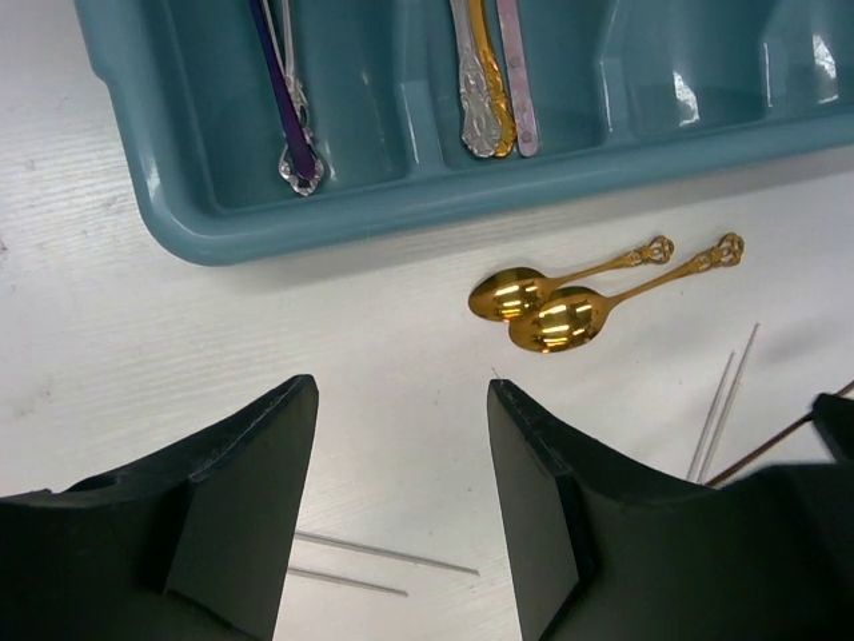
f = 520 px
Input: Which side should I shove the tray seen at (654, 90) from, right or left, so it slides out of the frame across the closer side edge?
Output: left
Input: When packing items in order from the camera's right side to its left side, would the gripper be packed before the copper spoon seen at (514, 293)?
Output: no
